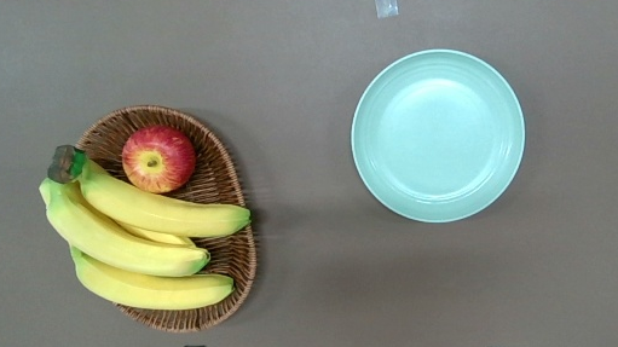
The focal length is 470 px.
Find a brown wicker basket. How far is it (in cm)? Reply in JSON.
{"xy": [213, 184], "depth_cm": 56.7}
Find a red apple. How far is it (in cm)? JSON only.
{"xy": [157, 154], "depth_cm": 50.1}
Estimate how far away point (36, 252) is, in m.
0.60
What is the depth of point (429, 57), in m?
0.53
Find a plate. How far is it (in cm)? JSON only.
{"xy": [439, 120], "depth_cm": 55.2}
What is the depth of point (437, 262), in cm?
58.5
